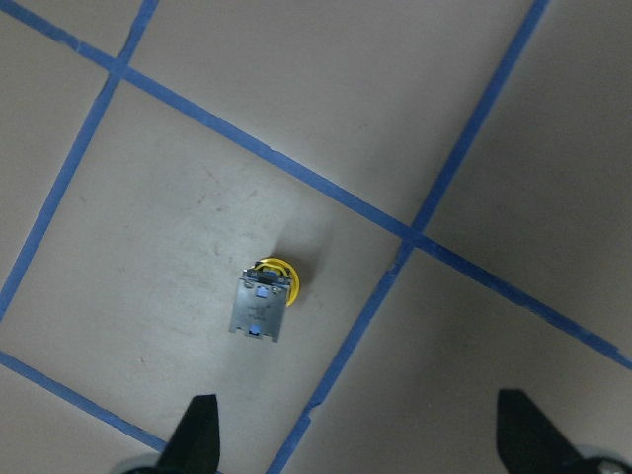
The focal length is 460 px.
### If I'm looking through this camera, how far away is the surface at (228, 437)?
14.1 inches.

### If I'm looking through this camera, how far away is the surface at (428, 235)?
13.4 inches.

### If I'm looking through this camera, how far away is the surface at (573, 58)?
12.8 inches.

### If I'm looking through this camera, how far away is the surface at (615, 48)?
12.7 inches.

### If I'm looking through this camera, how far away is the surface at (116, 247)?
13.5 inches.

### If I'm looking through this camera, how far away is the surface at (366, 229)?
13.4 inches.

